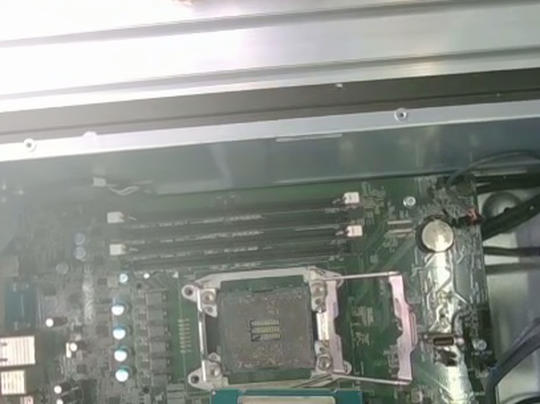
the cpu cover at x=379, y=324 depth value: 33 cm
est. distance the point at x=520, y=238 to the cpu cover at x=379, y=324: 12 cm
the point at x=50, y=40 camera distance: 37 cm
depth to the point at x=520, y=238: 36 cm
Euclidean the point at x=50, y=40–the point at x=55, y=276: 17 cm
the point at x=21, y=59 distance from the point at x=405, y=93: 29 cm
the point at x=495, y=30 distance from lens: 38 cm
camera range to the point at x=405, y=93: 20 cm
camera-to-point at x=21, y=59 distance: 37 cm
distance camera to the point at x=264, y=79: 37 cm
